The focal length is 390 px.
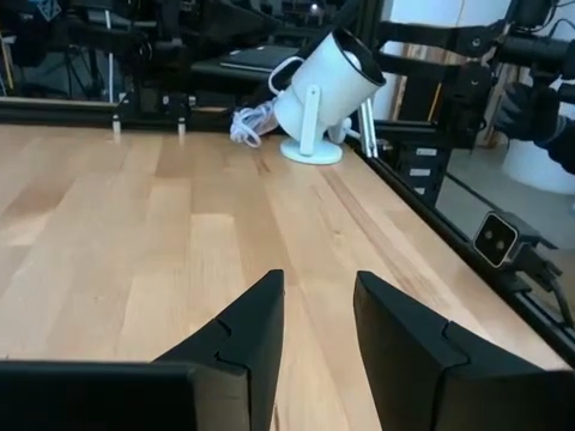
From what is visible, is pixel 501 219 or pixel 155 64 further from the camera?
pixel 155 64

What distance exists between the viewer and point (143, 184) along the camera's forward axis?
483 millimetres

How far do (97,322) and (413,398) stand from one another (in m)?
0.27

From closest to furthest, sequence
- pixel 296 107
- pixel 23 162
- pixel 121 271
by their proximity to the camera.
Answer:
pixel 121 271 → pixel 23 162 → pixel 296 107

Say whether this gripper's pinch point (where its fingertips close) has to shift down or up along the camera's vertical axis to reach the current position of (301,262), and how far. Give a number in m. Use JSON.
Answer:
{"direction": "down", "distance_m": 0.026}

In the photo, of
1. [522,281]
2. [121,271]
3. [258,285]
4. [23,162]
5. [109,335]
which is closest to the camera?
[258,285]

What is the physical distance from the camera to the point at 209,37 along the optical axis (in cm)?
52.2

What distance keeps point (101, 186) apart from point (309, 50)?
0.38 m

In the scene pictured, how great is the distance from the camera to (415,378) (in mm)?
68

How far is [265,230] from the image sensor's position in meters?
0.42

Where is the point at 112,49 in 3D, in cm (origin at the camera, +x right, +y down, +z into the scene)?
(-28.1, -26.5, 61.4)

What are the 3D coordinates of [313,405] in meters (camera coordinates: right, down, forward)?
(0.016, 0.120, 0.242)

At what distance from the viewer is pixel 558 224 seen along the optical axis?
94.80 inches

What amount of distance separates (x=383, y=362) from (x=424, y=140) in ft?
2.57

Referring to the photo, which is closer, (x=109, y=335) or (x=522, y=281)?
(x=109, y=335)

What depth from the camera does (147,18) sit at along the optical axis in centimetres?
60.4

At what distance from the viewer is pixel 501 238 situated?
386mm

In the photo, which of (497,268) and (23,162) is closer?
(497,268)

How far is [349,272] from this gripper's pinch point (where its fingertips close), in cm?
27.1

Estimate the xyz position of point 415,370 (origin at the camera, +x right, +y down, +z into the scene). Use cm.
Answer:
(2.2, 2.7, 6.7)

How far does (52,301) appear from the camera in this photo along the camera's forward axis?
292mm

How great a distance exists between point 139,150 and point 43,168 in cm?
13.3

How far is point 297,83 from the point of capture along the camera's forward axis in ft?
1.92

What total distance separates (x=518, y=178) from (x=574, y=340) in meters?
3.18

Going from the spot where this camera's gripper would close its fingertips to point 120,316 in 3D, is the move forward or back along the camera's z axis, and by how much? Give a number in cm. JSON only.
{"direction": "forward", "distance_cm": 17.8}

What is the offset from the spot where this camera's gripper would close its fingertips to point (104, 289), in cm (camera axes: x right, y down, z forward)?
(-15.7, 4.0, 20.2)

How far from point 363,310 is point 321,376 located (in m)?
0.19
